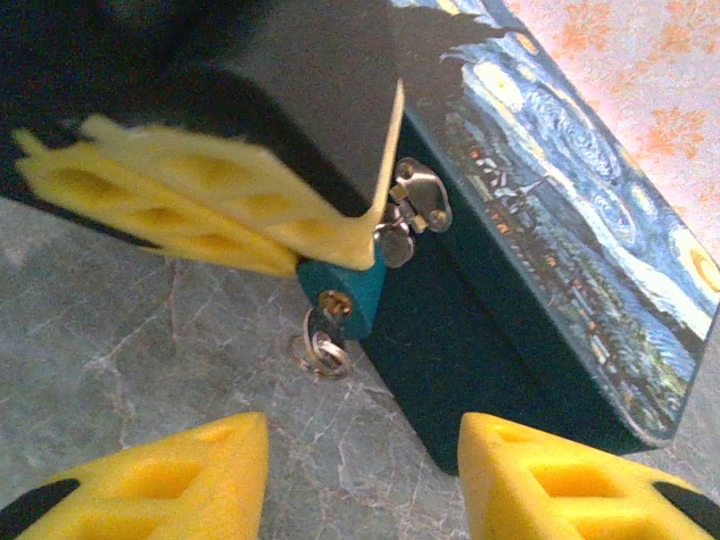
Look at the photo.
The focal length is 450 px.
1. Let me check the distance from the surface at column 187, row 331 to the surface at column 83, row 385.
3.0 centimeters
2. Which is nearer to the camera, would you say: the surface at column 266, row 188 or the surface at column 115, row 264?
The surface at column 266, row 188
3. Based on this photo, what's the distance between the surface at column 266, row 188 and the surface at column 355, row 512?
11.4 centimeters
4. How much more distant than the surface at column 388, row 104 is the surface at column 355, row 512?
6.5 centimeters
